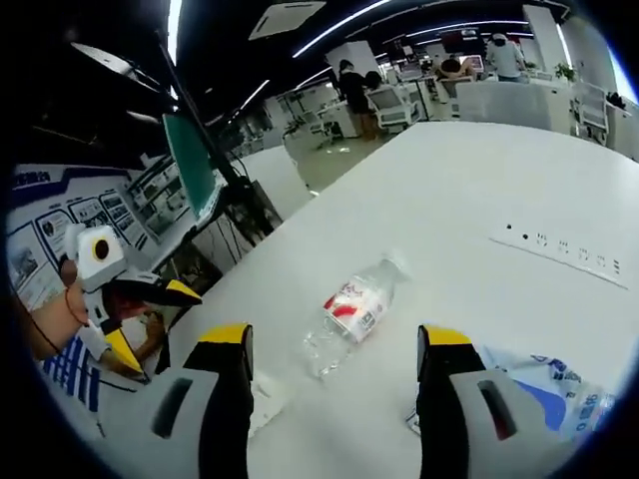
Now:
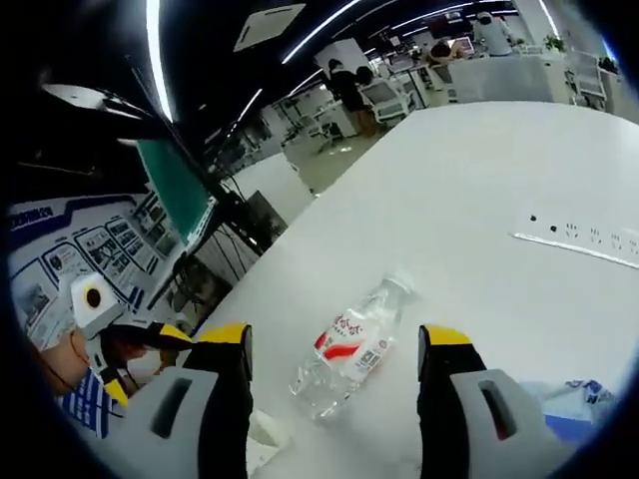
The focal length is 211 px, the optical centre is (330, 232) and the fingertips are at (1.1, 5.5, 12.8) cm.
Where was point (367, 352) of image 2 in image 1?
[368, 313]
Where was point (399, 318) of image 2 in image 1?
[392, 295]
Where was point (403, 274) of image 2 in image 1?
[398, 258]
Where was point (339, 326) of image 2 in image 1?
[346, 291]
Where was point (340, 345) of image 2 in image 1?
[347, 305]
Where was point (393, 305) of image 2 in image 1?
[388, 283]
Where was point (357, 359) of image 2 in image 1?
[359, 318]
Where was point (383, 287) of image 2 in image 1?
[381, 266]
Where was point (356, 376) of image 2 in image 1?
[357, 334]
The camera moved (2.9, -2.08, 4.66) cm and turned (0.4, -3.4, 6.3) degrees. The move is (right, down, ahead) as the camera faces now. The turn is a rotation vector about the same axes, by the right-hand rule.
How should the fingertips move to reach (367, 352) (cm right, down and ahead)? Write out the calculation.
Match in image 1: (368, 313)
Lens distortion: too large to triangulate
Depth by eye ≈ 15.6 cm
Right of the camera ≈ 3.1 cm
Down from the camera ≈ 10.2 cm
Offset = (right, down, depth) − fingertips = (3.1, 10.2, 15.6) − (1.1, 5.5, 12.8) = (2.0, 4.7, 2.8) cm
Between the fingers? no
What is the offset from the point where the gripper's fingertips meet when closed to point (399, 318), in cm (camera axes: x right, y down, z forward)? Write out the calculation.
Match in image 1: (392, 295)
Lens distortion: too large to triangulate
Depth by eye ≈ 18.9 cm
Right of the camera ≈ 6.8 cm
Down from the camera ≈ 8.6 cm
Offset = (right, down, depth) − fingertips = (6.8, 8.6, 18.9) − (1.1, 5.5, 12.8) = (5.7, 3.1, 6.1) cm
Between the fingers? no
